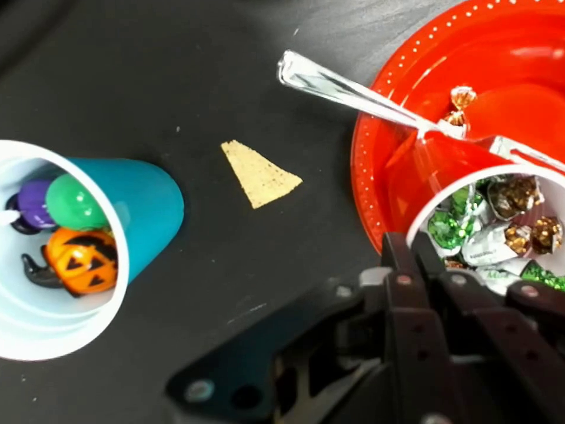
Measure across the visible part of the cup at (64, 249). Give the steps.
True span ~ 9.0 cm
Endpoints: (64, 157), (64, 354)
Span in the image = 354 - 157 = 197 px
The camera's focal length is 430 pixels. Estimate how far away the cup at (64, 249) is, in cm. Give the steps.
Distance from the camera = focal length * true span / span in the image = 430 * 9.0 / 197 = 19.6 cm
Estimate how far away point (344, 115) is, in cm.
29.0
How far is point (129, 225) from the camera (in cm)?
19.9
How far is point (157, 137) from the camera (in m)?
0.297
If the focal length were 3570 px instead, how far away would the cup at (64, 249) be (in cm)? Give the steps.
Distance from the camera = focal length * true span / span in the image = 3570 * 9.0 / 197 = 163.1 cm
